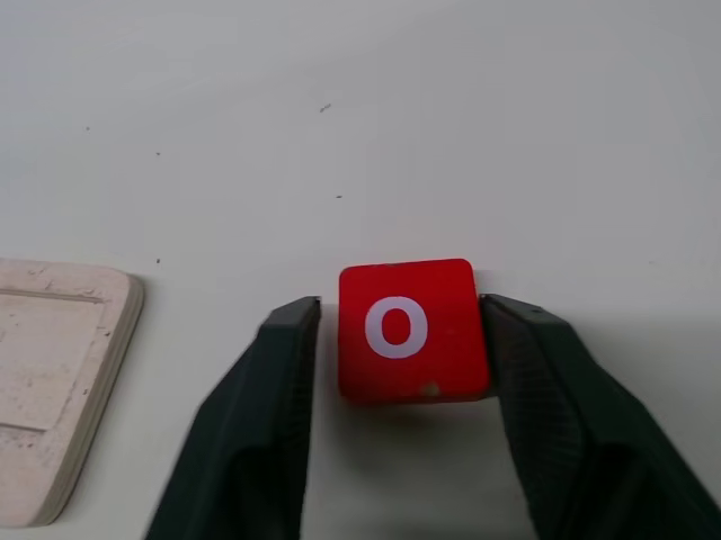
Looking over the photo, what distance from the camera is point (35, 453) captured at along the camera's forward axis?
107 mm

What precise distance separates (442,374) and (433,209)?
0.054m

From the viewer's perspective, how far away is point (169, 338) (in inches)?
4.82

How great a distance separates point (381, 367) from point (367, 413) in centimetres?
1.4

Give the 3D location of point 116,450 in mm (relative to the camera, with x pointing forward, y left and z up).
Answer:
(109, 59, -45)

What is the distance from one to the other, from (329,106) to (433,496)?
12.6cm

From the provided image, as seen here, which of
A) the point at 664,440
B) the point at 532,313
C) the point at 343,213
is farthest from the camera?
the point at 343,213

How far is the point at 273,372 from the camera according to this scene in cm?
7.1

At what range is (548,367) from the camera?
7.0cm

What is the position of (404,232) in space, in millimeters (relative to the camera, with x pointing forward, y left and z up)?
(125, -14, 10)

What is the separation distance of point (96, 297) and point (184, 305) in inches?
1.00

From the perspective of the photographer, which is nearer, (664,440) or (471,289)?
(664,440)

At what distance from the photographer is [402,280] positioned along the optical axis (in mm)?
105

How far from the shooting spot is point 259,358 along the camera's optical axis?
0.075m

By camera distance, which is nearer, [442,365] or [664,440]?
[664,440]

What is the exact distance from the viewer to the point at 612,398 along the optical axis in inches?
2.56

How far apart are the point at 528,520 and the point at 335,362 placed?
2.02 inches

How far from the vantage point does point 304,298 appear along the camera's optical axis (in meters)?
0.108

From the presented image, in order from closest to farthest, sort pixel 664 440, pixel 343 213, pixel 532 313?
pixel 664 440, pixel 532 313, pixel 343 213

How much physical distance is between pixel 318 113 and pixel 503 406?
0.114 meters

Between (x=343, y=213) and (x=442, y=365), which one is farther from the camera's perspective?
(x=343, y=213)

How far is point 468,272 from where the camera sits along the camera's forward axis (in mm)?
105

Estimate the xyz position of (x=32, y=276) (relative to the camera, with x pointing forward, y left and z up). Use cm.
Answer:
(13.3, 9.8, -0.2)
